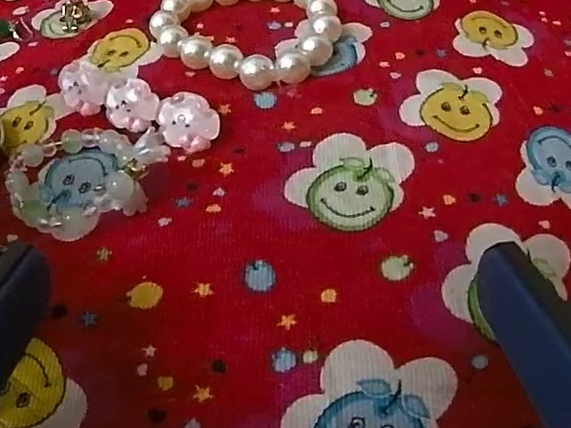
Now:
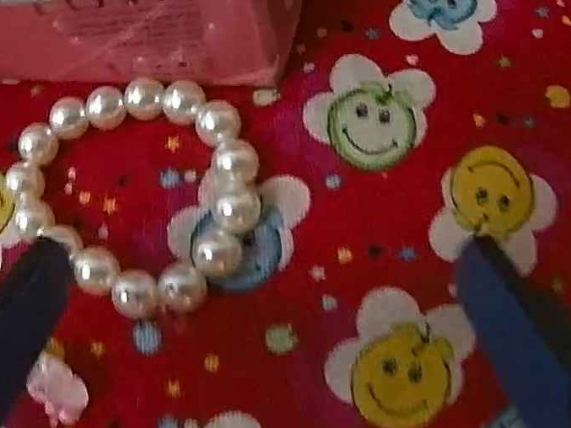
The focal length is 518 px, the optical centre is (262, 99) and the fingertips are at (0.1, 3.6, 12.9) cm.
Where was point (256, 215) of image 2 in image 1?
[338, 34]
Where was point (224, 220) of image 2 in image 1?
[320, 30]
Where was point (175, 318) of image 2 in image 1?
[287, 87]
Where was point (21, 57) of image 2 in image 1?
out of view
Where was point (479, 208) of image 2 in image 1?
[481, 34]
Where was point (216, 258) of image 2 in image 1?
[316, 47]
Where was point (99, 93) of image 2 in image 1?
out of view
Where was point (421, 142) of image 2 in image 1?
[437, 7]
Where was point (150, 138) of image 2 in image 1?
[258, 9]
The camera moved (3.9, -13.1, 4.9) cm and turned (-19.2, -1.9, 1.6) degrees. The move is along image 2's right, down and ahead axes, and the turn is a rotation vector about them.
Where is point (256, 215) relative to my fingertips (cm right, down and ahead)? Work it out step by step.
In image 1: (338, 34)
Lens distortion: small
Corrected for the turn = (338, 34) rotated by (19.2, 1.9, -1.6) degrees = (360, -161)
Shift in y = -161 - 215 = -376 px
Pixels from centre = -161 - 99 = -260 px
Depth = (focal length * move down - pixels from centre * move ahead) / shift = (518 * (-13.1) - (-260) * 4.9) / (-376) = (-6785.8 - (-1274)) / (-376) = -5511.8 / (-376) = 14.7 cm
Right of the camera = (x - centre x) * depth / focal length = (256 - 262) * 14.7 / 518 = -0.2 cm
Down from the camera = (y - centre y) * depth / focal length = (215 - 99) * 14.7 / 518 = 3.3 cm
From the fingertips = (right, down, depth) - fingertips = (-0.2, 3.3, 14.7) - (0.1, 3.6, 12.9) = (-0.3, -0.3, 1.8) cm
Between the fingers? no
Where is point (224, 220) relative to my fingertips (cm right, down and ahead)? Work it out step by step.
In image 1: (320, 30)
Lens distortion: small
Corrected for the turn = (320, 30) rotated by (19.2, 1.9, -1.6) degrees = (340, -165)
Shift in y = -165 - 220 = -385 px
Pixels from centre = -165 - 99 = -264 px
Depth = (focal length * move down - pixels from centre * move ahead) / shift = (518 * (-13.1) - (-264) * 4.9) / (-385) = (-6785.8 - (-1293.6)) / (-385) = -5492.2 / (-385) = 14.3 cm
Right of the camera = (x - centre x) * depth / focal length = (224 - 262) * 14.3 / 518 = -1.0 cm
Down from the camera = (y - centre y) * depth / focal length = (220 - 99) * 14.3 / 518 = 3.3 cm
From the fingertips = (right, down, depth) - fingertips = (-1.0, 3.3, 14.3) - (0.1, 3.6, 12.9) = (-1.1, -0.3, 1.4) cm
Between the fingers? maybe
